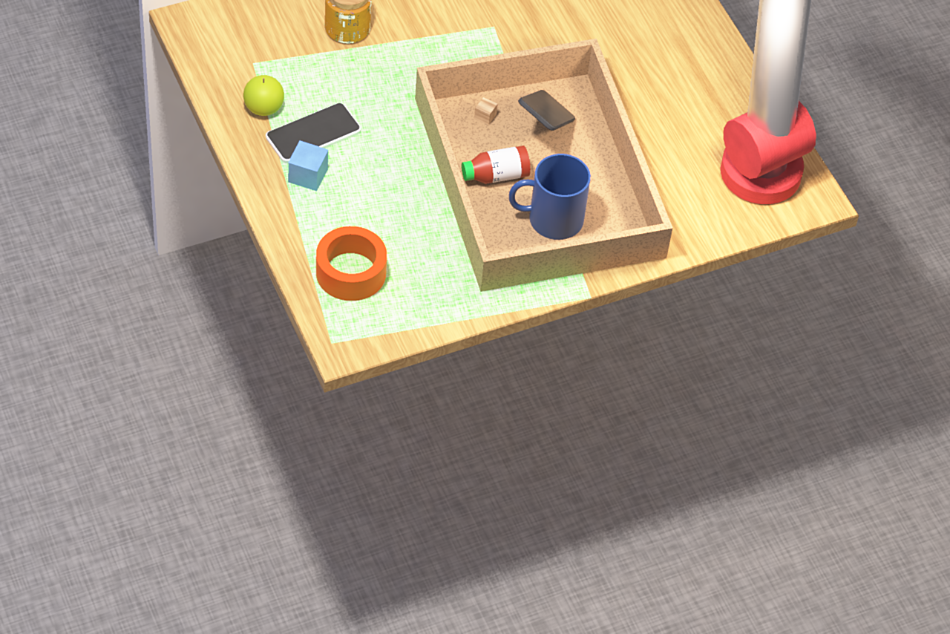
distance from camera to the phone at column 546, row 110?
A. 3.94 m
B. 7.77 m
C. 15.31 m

A

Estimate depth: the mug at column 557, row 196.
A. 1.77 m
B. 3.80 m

B

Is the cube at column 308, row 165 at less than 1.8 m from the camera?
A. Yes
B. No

B

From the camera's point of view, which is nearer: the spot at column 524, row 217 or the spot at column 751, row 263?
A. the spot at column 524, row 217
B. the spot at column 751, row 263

A

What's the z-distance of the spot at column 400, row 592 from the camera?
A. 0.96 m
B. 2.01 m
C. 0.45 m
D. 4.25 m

D

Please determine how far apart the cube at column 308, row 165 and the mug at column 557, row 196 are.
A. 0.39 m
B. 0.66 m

A

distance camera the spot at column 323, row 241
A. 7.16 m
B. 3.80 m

B

